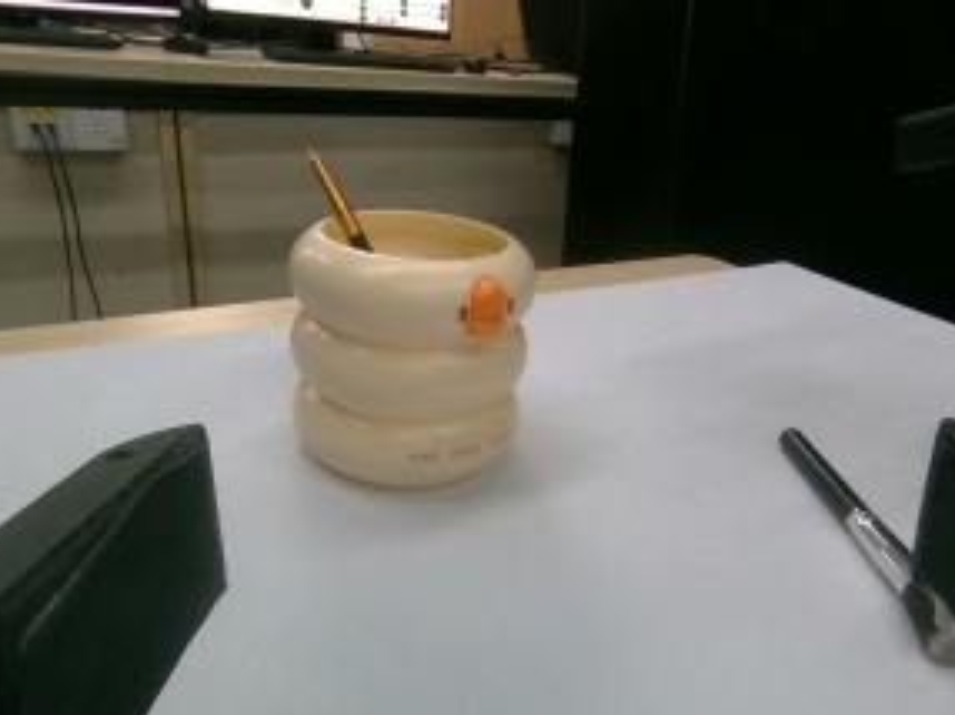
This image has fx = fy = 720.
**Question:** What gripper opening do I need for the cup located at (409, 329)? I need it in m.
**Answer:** approximately 0.096 m

